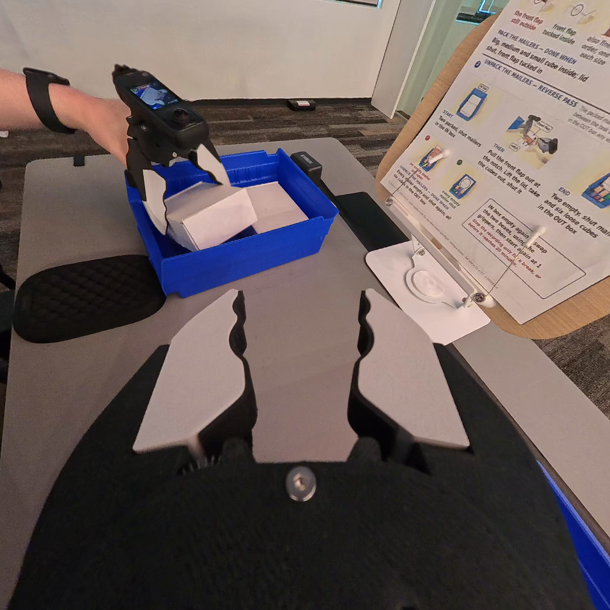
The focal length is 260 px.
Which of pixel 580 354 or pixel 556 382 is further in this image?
pixel 580 354

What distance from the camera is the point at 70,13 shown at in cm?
169.5

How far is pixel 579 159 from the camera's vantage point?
0.25 metres

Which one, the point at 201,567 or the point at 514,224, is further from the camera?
the point at 514,224

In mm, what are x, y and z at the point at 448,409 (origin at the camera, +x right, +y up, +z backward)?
(39, -28, -69)

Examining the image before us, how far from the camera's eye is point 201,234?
358 mm

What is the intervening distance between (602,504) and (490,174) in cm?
45.0

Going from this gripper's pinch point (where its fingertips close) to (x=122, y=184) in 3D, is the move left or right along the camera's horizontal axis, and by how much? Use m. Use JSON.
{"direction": "left", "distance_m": 0.381}

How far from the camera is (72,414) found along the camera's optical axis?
30.3 cm

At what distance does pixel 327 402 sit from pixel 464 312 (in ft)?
1.04

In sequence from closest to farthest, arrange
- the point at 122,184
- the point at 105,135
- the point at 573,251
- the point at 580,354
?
the point at 573,251 < the point at 105,135 < the point at 122,184 < the point at 580,354

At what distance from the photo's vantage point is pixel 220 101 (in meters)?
2.45

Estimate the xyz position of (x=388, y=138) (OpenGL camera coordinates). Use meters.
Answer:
(0.848, 1.694, -2.612)

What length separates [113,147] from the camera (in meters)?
0.34

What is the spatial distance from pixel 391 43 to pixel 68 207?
140.69 inches

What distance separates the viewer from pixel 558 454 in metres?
0.36

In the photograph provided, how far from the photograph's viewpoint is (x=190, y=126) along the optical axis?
0.27 meters

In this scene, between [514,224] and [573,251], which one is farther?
[514,224]

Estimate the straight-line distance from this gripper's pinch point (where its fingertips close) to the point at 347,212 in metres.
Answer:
0.51

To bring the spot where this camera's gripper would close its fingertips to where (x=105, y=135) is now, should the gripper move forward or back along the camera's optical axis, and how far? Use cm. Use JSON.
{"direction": "forward", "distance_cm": 18.7}

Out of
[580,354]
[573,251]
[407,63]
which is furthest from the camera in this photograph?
[407,63]

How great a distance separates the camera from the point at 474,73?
1.013 ft

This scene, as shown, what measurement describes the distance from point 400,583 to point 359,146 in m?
2.87

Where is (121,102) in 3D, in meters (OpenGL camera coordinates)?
(-0.237, 0.262, -0.331)

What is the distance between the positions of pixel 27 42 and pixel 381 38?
9.642ft

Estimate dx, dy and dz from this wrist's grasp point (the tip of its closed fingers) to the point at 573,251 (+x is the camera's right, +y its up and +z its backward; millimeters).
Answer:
(274, 48, -115)

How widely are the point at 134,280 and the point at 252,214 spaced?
0.21 meters
